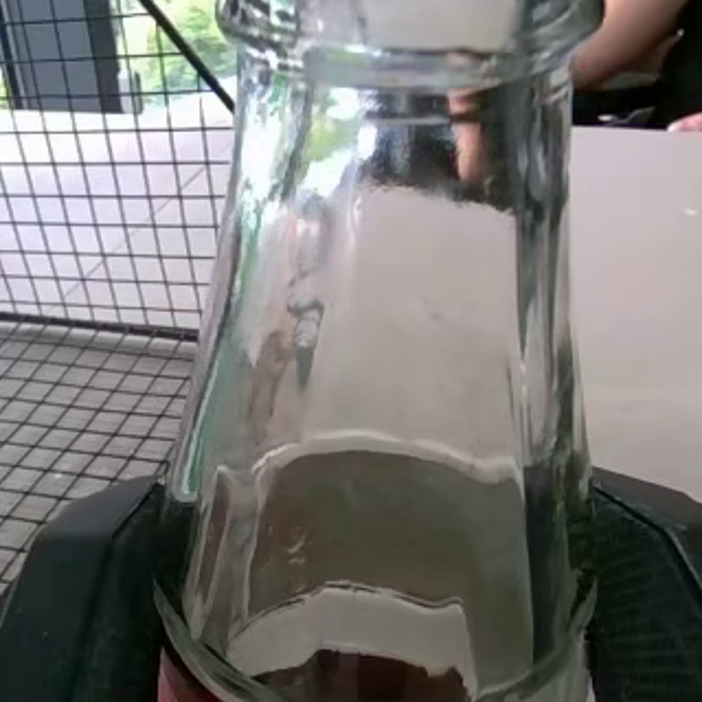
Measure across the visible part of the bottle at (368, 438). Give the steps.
Physical size ≈ 3.9 cm
Opposite edges: (180, 436), (584, 441)
Size in the image = sqrt((584 - 180)^2 + (441 - 436)^2) = 404 px
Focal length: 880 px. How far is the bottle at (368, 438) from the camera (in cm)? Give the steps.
Depth = focal length * physical size / size in the image = 880 * 3.9 / 404 = 8.5 cm
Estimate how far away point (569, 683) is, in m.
0.088
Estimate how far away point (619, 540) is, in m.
0.086
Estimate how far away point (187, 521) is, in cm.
8.7
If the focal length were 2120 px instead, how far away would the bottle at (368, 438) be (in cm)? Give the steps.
Depth = focal length * physical size / size in the image = 2120 * 3.9 / 404 = 20.5 cm
